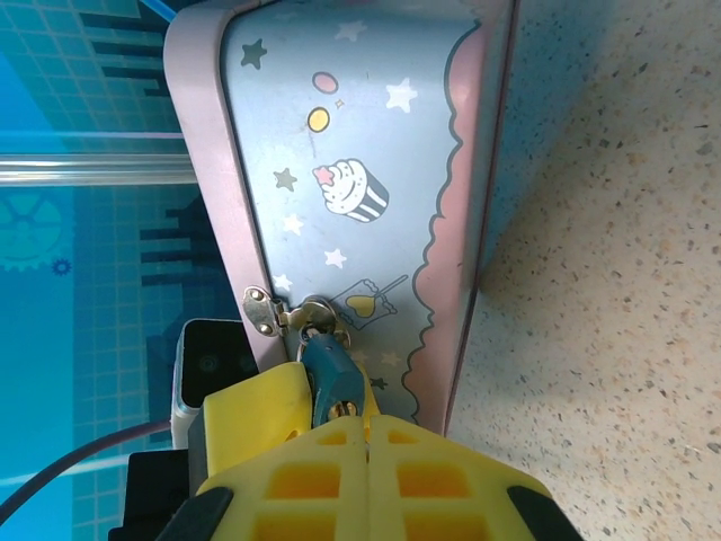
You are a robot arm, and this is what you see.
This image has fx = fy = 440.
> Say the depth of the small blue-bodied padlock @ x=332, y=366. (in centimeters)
11.1
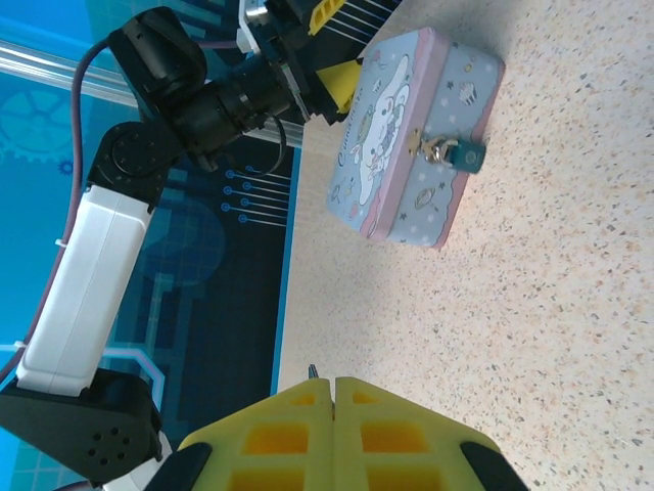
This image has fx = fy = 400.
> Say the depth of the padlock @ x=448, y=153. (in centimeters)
32.5
